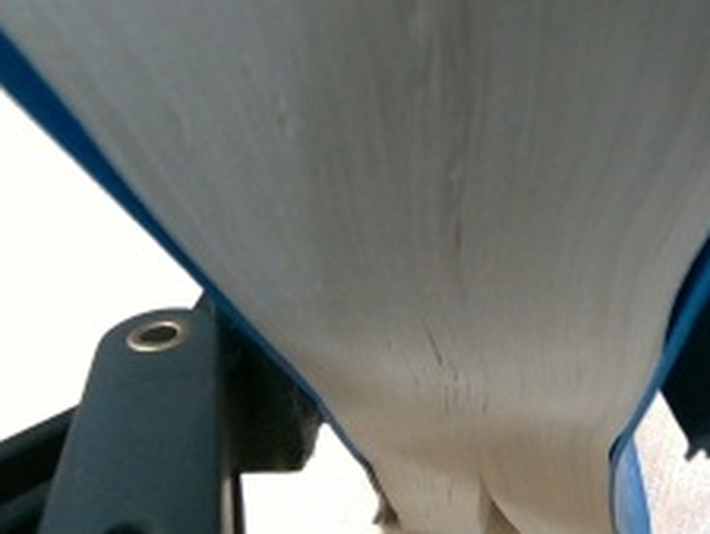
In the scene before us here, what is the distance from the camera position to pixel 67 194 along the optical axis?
24.5 centimetres

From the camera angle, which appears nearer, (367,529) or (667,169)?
(667,169)

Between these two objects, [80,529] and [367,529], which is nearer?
[80,529]

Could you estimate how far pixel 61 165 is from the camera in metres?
0.254

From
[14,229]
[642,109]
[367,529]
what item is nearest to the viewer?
[642,109]

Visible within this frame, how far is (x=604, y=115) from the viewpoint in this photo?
0.142 ft

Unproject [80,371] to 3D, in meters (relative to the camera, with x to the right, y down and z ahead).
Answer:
(-0.075, 0.029, 0.202)

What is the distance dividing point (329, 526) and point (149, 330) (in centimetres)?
9.5

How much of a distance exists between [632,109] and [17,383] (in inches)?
7.96

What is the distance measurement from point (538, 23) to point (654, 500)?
13.0cm

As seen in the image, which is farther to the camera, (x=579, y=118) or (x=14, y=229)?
(x=14, y=229)

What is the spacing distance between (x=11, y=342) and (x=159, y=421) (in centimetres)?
17.1

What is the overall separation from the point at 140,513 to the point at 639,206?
0.044 metres

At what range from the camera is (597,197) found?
4.9 centimetres

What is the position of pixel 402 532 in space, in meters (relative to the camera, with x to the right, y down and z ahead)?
(0.011, 0.058, 0.152)

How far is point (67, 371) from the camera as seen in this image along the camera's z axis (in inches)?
8.01

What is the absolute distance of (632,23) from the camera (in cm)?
3.8

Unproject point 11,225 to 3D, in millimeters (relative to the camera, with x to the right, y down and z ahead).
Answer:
(-113, -14, 243)

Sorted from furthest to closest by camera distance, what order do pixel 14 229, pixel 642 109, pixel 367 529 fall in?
pixel 14 229
pixel 367 529
pixel 642 109

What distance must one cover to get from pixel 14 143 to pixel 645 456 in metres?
0.241

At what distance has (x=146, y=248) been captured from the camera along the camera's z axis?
0.221 meters

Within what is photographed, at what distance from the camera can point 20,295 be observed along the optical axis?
0.225m

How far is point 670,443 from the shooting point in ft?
0.470
